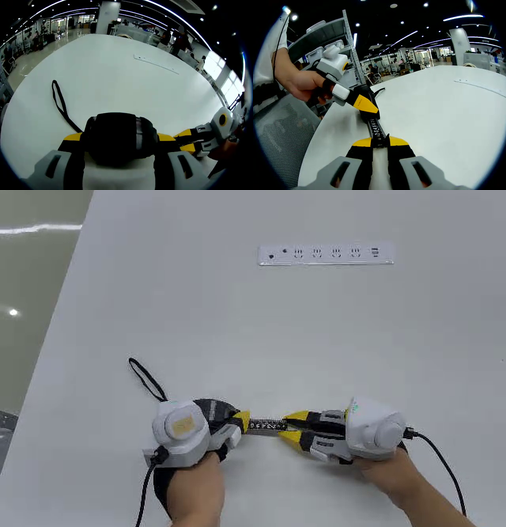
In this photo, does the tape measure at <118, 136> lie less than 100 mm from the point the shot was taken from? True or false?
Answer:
true
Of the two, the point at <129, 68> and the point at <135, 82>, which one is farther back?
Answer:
point at <129, 68>
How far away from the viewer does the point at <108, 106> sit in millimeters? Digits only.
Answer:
168
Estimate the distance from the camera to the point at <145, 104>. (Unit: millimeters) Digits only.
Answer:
195
